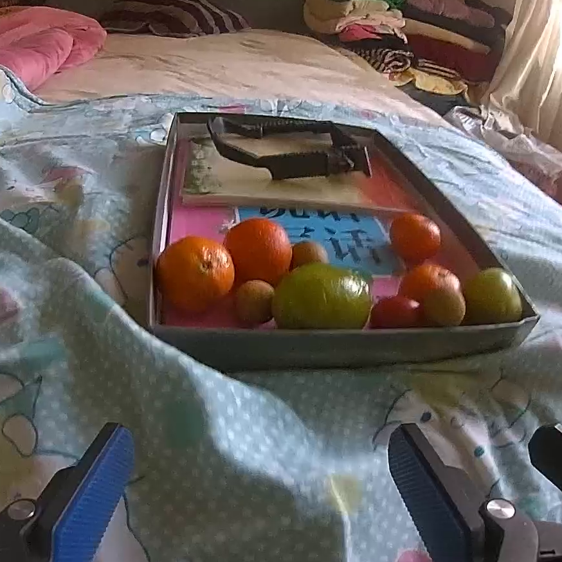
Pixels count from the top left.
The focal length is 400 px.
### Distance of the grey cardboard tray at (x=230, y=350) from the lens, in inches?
6.8 in

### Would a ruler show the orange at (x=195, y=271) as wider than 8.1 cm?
No

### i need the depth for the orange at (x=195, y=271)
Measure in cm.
18.8 cm

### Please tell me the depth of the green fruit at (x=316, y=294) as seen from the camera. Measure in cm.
18.0 cm

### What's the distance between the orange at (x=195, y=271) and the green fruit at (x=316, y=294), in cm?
5.9 cm

